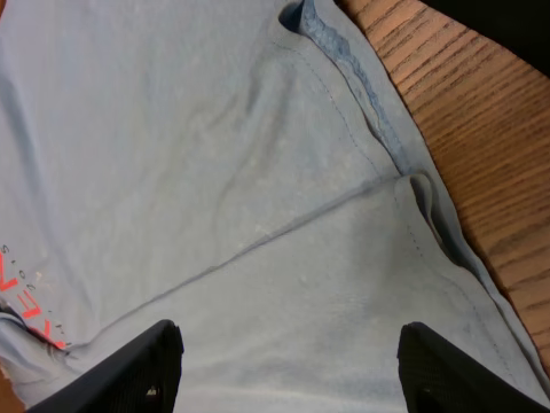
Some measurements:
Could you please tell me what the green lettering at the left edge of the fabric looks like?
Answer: The large lettering at the left edge is actually red or coral rather than green, and only part of it is in view.
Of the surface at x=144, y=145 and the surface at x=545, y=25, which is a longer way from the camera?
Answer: The surface at x=144, y=145
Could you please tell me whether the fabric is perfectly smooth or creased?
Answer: Creased, with a long fold
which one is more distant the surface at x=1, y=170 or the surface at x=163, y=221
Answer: The surface at x=1, y=170
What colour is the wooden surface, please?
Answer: The wooden surface is brown with darker grain lines.
